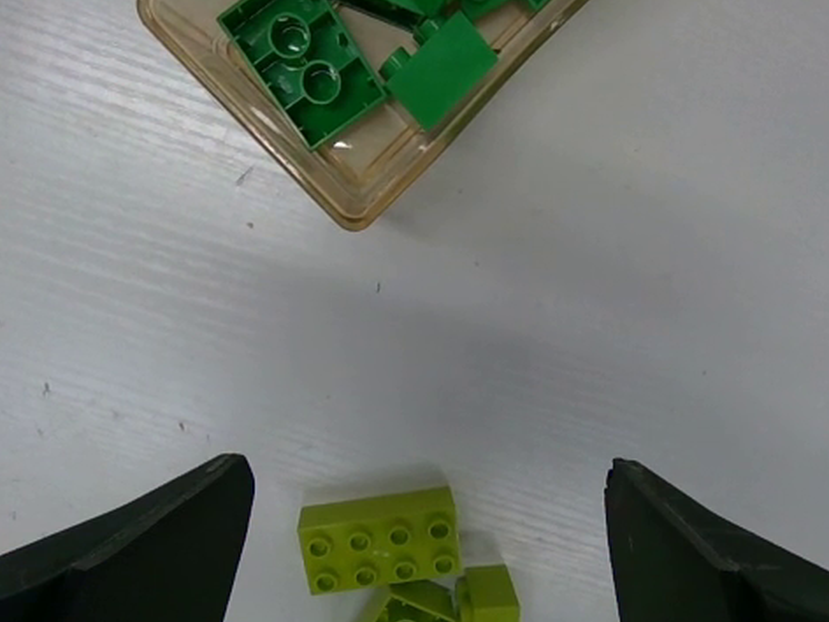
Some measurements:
Planning a pinch grasp: is the green brick at (x=371, y=542) narrower than the 0.69 inches finger gap? Write 1 for yes and 0 for no.
0
I want to know how far the green brick at (x=371, y=542) is from the camera. A rough figure will do. Spell it out.
Eleven inches.
